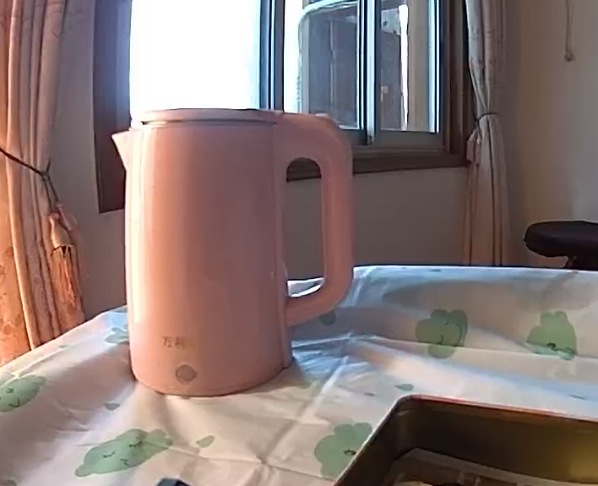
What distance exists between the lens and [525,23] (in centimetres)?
235.7

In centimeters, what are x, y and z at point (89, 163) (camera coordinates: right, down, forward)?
(-44.9, -18.1, 103.5)

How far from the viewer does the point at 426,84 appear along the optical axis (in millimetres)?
2276

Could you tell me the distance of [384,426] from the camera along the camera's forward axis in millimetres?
242

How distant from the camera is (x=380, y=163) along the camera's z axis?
73.07 inches

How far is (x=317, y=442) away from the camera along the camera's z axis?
301 millimetres

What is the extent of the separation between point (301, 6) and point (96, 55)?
0.854 m

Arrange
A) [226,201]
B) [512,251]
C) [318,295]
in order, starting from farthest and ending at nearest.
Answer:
[512,251] → [318,295] → [226,201]

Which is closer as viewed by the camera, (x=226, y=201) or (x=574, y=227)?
(x=226, y=201)

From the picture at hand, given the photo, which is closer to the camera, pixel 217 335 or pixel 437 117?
pixel 217 335

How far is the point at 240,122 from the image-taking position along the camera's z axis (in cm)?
36.9

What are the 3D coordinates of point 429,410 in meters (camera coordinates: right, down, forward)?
(0.070, 0.090, 0.263)

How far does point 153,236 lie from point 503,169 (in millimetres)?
2232

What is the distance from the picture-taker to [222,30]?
1.395 meters

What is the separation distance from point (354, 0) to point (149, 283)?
178.5 cm

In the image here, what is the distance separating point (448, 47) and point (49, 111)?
6.283ft

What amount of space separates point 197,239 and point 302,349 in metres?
0.151

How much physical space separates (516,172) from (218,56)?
175.1cm

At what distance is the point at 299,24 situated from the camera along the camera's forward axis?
5.390 feet

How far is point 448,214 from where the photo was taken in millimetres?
2275

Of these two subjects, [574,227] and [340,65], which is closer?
[340,65]

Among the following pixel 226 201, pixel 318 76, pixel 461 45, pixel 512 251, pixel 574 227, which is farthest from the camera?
pixel 512 251

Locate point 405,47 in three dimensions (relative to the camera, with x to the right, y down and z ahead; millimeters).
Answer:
(428, -882, 2161)
